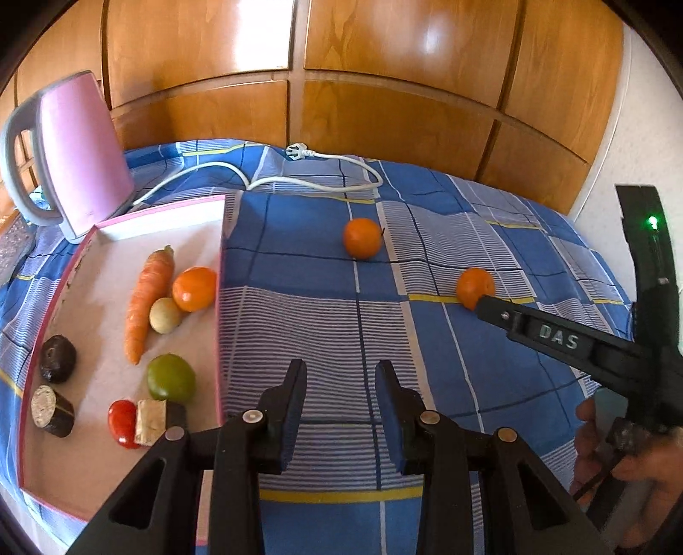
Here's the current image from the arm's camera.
The distance from the camera to the carrot near (147, 299) comes out to 15.9cm.
Along the optical axis, the small pale fruit near (164, 315) lies beyond the point at (293, 464) by 2.9cm.
The real-world distance between the small pale fruit near (164, 315) and the pale block near (150, 420) is approximately 8.0cm.
